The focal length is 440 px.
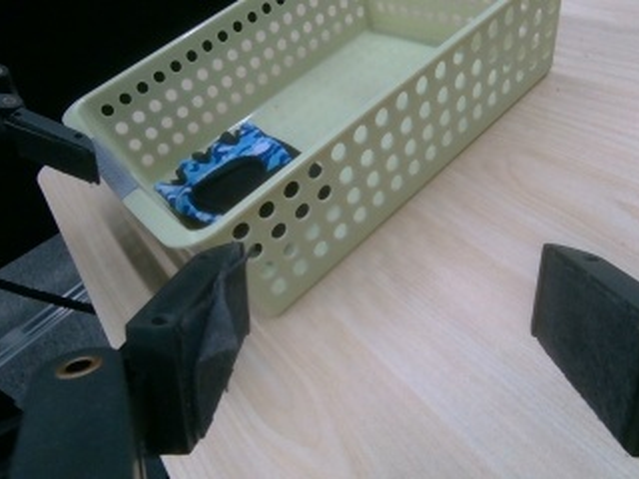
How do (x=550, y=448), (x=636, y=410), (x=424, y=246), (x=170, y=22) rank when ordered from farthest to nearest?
(x=170, y=22), (x=424, y=246), (x=550, y=448), (x=636, y=410)

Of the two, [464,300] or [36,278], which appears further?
[36,278]

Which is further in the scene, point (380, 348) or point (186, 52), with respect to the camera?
point (186, 52)

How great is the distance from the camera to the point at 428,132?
0.244 metres

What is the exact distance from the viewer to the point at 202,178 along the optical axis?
0.995 ft

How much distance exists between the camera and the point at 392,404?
7.75 inches

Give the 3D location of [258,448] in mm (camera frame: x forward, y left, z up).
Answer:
(205, 28, -98)

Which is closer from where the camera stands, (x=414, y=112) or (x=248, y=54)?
(x=414, y=112)

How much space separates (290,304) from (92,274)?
16.2 cm

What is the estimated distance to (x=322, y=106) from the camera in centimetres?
36.1

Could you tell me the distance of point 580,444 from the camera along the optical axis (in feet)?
0.534

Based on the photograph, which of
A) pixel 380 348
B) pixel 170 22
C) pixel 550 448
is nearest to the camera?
pixel 550 448

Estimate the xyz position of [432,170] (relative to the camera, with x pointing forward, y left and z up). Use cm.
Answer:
(26.2, -7.0, 4.2)

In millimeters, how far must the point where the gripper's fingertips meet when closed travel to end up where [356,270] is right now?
138

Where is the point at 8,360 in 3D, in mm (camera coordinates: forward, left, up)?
(1140, 775, -303)

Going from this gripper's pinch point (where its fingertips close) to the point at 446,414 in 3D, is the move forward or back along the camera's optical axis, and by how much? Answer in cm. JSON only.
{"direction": "forward", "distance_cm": 7.5}

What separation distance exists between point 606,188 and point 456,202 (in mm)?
81

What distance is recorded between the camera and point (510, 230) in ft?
0.760

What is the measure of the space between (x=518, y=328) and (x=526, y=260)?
0.039 meters

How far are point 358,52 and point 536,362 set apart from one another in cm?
31.2

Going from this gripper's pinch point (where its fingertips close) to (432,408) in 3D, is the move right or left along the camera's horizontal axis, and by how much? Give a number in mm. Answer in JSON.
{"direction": "right", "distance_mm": 33}

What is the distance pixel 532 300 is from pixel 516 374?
1.52 inches

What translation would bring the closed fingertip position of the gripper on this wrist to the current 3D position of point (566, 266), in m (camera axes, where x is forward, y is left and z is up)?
(-0.027, -0.033, 0.001)

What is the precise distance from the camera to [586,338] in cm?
7.9

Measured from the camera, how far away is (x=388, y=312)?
0.741 feet

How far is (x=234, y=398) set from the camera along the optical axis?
0.225m

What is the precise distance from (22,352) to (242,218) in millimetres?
1226
